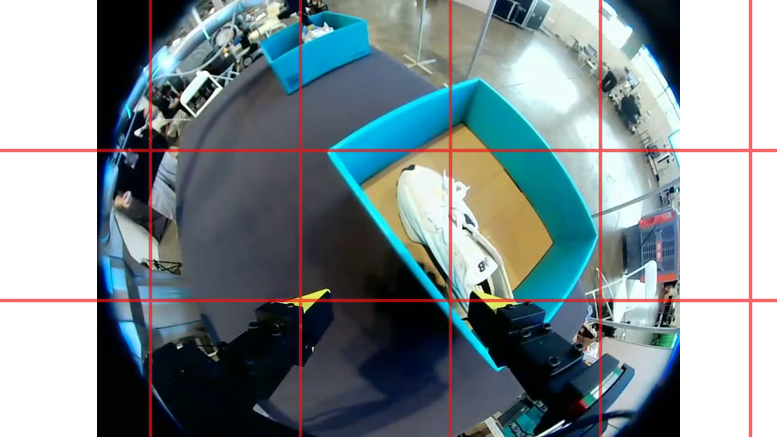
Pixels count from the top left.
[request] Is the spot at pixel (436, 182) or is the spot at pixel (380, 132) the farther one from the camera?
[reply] the spot at pixel (436, 182)
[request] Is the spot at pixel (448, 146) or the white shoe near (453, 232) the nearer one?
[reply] the white shoe near (453, 232)
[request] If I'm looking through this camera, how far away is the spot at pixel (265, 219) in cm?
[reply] roughly 34 centimetres
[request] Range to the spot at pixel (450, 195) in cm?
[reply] roughly 27 centimetres
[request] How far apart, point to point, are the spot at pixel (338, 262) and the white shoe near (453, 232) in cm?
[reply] roughly 21 centimetres
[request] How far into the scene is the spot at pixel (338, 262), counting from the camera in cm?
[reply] roughly 33 centimetres
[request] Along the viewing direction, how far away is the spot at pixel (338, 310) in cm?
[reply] roughly 32 centimetres
